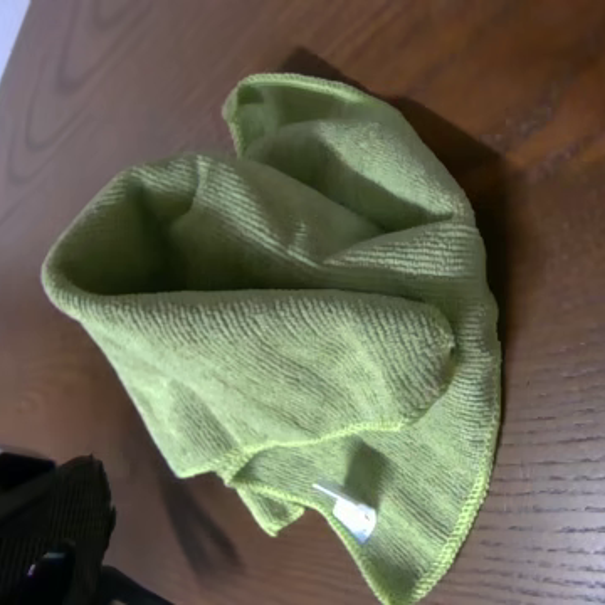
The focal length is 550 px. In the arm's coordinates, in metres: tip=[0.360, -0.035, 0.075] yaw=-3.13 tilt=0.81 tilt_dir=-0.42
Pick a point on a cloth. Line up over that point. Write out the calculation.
Cloth: at (264, 274)
Spot straight below the gripper: (581, 394)
Gap right in the picture ≈ -0.084 m
Gap up in the picture ≈ 0.033 m
Picture right, in the arm's axes = (cos(yaw), sin(yaw)) = (cos(-3.13), sin(-3.13)) = (-1.000, -0.012)
Picture up, in the arm's axes = (-sin(yaw), cos(yaw)) = (0.012, -1.000)
Move = gap right × picture right + gap up × picture up = -0.084 × (-1.000, -0.012) + 0.033 × (0.012, -1.000) = (0.084, -0.032) m
Goal = tip + move = (0.360, -0.035) + (0.084, -0.032) = (0.444, -0.067) m
Length of the move = √(0.084² + (-0.032)²) = 0.090 m
Lined up before moving (within 0.02 m)? 0.090 ≥ 0.02, so no
